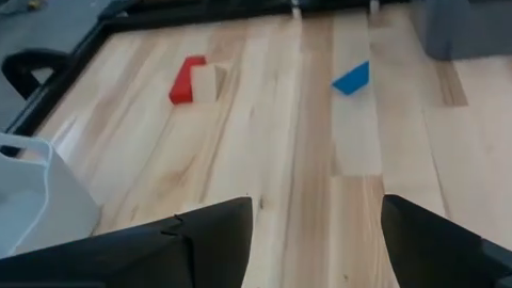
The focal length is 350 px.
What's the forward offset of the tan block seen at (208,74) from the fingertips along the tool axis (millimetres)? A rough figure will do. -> 307 mm
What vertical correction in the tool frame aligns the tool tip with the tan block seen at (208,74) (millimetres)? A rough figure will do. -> Up 4 mm
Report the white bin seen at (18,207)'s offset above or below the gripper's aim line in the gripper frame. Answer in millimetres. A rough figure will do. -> Down 110 mm
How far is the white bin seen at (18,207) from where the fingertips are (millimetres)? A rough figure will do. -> 353 mm
